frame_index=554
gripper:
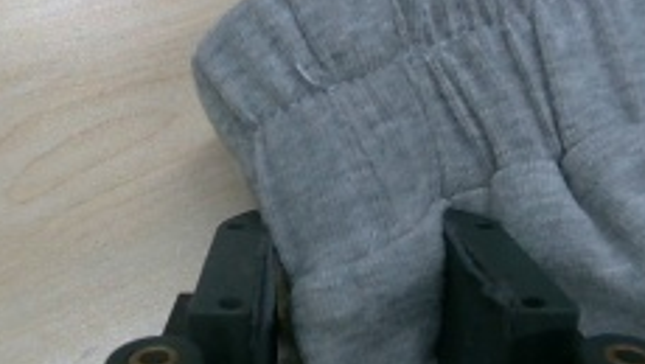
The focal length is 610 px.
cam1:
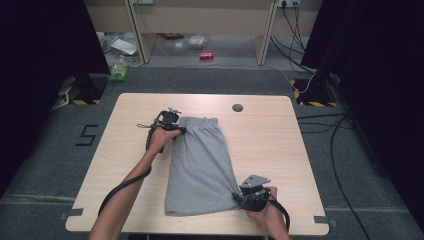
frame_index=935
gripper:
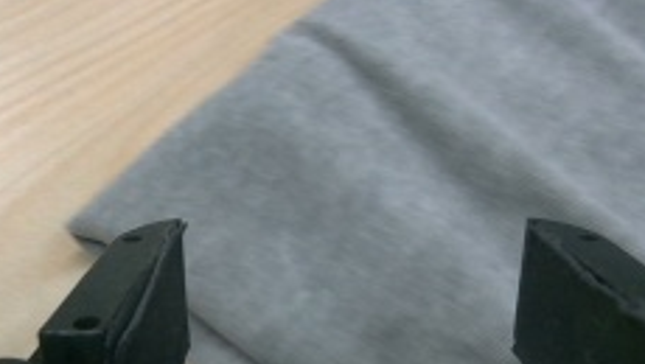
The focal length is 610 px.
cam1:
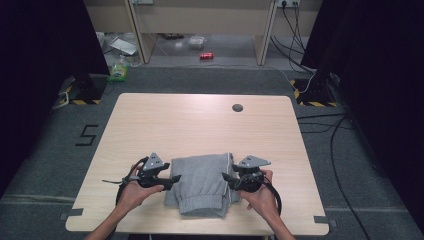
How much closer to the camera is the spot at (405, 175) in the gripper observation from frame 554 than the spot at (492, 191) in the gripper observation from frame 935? 7.8 cm
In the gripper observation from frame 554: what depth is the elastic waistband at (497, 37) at 10.3 cm
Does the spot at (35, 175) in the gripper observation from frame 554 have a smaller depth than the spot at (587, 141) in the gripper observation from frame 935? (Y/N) Y
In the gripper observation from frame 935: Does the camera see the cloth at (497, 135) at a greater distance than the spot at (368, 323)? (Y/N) Y
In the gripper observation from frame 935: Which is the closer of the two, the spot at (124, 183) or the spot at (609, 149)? The spot at (124, 183)
